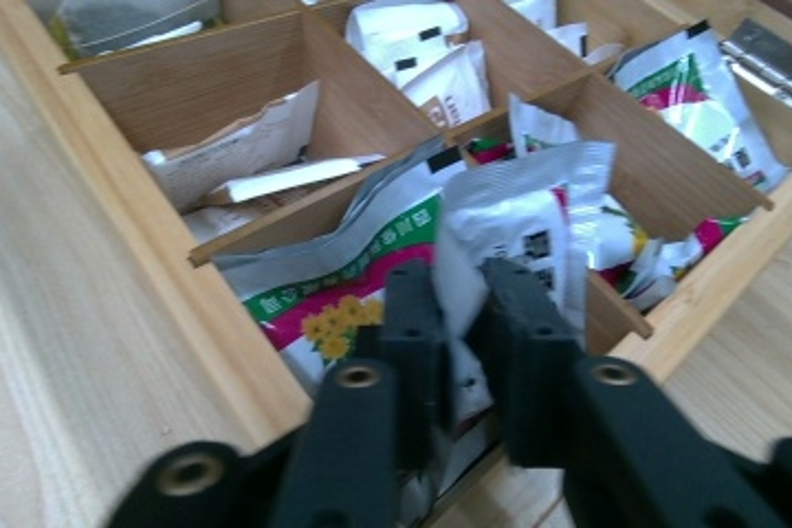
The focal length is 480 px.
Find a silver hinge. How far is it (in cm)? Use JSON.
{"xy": [771, 62], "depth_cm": 18.8}
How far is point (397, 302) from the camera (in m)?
0.081
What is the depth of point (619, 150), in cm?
16.6
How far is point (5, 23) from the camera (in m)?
0.127
